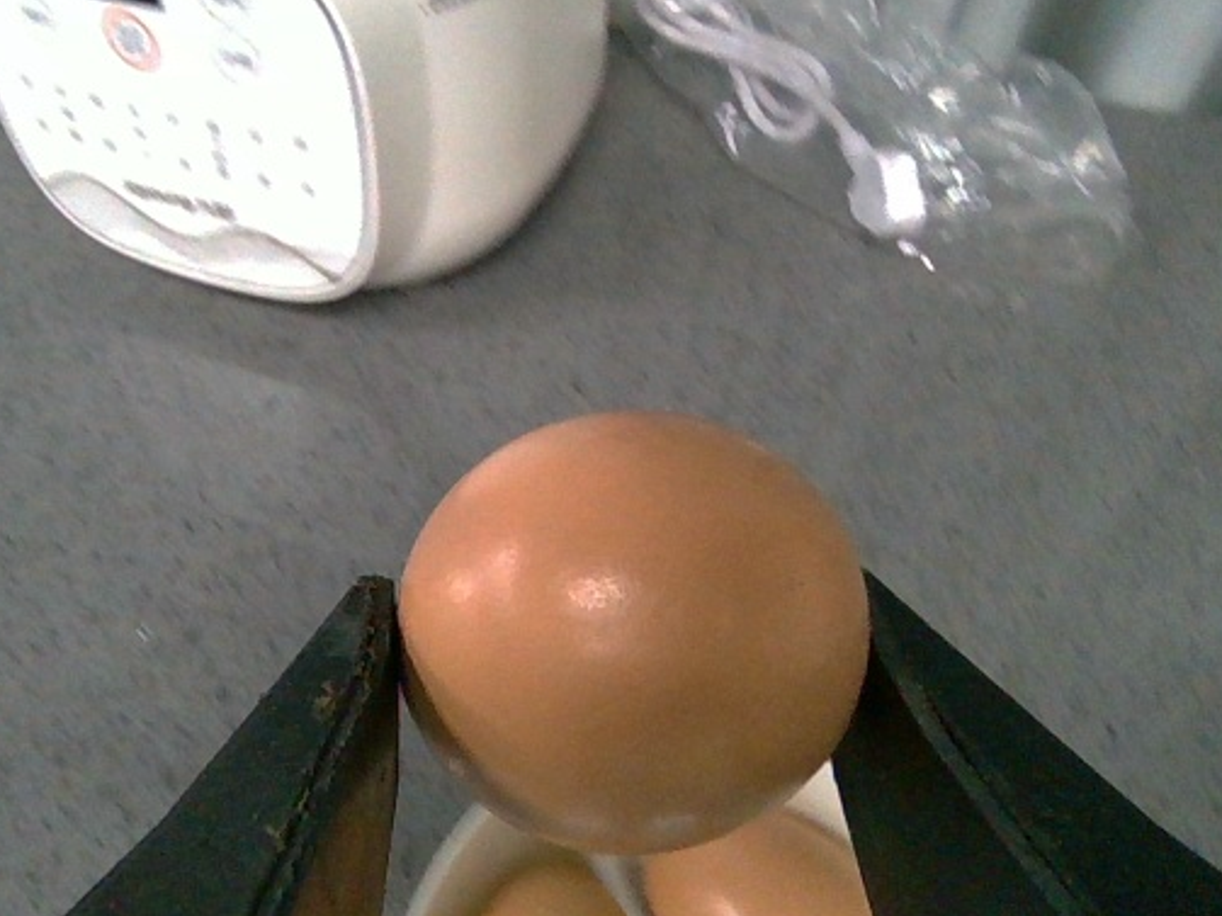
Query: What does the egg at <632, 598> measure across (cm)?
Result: The egg at <632, 598>: about 4.0 cm.
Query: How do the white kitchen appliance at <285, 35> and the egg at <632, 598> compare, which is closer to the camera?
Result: Should be the egg.
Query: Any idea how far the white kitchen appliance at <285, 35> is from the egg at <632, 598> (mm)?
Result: It comes to 235 mm.
